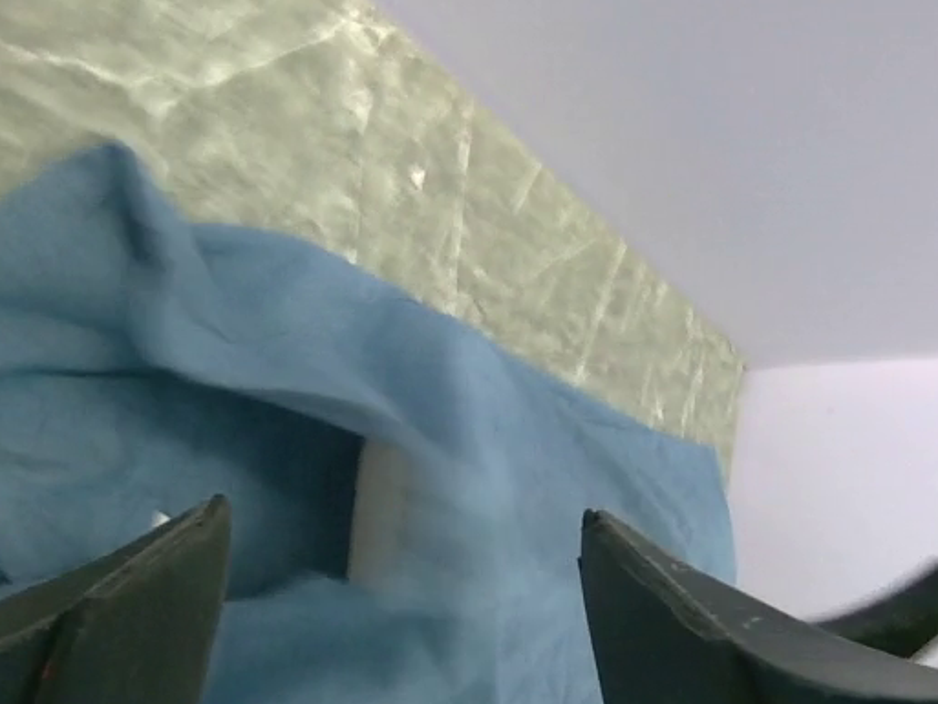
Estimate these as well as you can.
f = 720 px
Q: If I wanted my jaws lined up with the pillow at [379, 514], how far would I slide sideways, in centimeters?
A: 2.8 left
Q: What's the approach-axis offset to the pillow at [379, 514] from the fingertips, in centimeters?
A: 14.5
